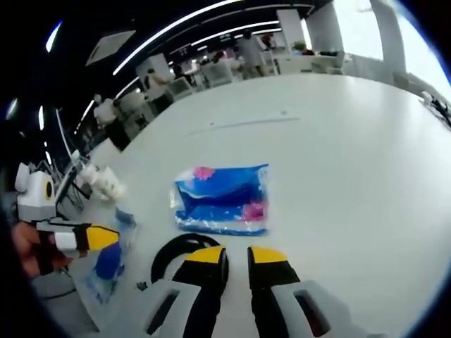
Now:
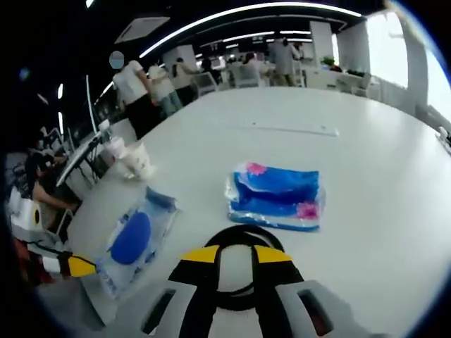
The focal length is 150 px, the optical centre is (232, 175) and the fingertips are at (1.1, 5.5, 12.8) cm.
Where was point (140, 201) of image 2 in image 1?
[112, 220]
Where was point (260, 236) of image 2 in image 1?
[202, 244]
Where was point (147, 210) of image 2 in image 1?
[116, 228]
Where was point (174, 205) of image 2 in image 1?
[134, 221]
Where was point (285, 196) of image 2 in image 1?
[228, 198]
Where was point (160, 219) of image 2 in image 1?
[125, 235]
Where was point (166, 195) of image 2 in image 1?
[127, 213]
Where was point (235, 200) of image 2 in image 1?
[180, 209]
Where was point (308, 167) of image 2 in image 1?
[262, 159]
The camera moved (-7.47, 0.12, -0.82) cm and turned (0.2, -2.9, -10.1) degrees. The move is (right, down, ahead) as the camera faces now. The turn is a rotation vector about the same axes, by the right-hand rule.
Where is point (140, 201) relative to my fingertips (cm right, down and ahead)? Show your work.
Same point in image 1: (112, 220)
Lens distortion: too large to triangulate
Depth ≈ 25.2 cm
Right of the camera ≈ -18.1 cm
Down from the camera ≈ 5.1 cm
Offset = (right, down, depth) − fingertips = (-18.1, 5.1, 25.2) − (1.1, 5.5, 12.8) = (-19.2, -0.4, 12.4) cm
Between the fingers? no
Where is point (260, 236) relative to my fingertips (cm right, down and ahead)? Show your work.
Same point in image 1: (202, 244)
Lens distortion: too large to triangulate
Depth ≈ 17.3 cm
Right of the camera ≈ 3.5 cm
Down from the camera ≈ 7.7 cm
Offset = (right, down, depth) − fingertips = (3.5, 7.7, 17.3) − (1.1, 5.5, 12.8) = (2.4, 2.2, 4.5) cm
Between the fingers? no
